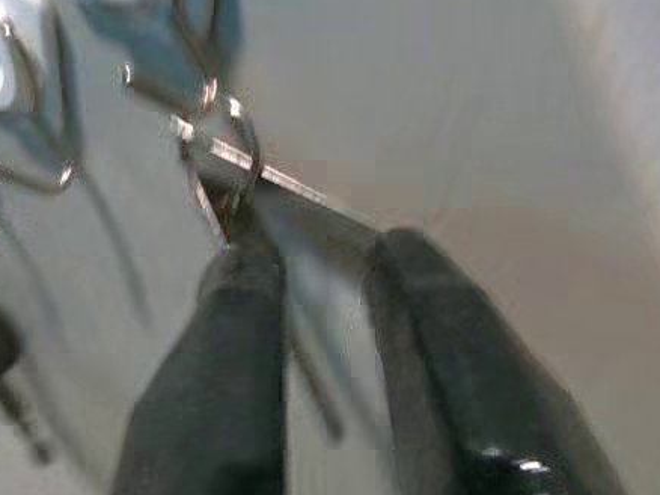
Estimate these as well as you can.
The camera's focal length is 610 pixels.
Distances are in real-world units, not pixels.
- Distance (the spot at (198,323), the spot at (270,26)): 3 inches.
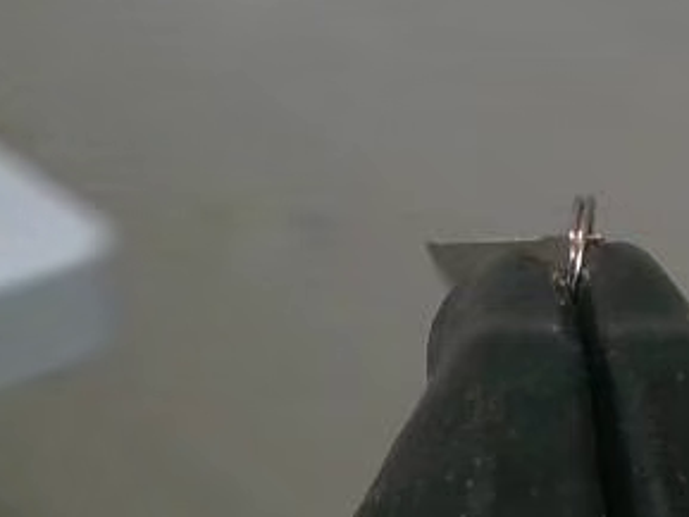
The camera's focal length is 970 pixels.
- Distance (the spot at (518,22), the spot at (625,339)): 12 inches.
